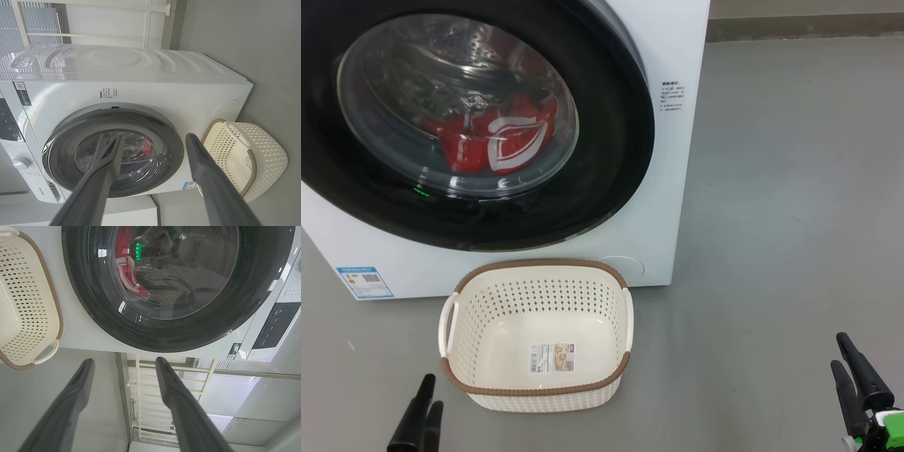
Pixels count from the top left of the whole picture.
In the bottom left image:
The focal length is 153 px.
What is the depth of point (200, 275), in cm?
39.6
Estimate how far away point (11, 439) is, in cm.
49.3
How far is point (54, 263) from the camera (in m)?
0.410
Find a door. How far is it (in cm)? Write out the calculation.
Location: (79, 288)
Edges: (73, 289), (267, 289)
Size in the image = 267 - 73 = 194 px
Real size ≈ 45.8 cm
Distance from the camera = focal length · real size / size in the image = 153 · 45.8 / 194 = 36.1 cm
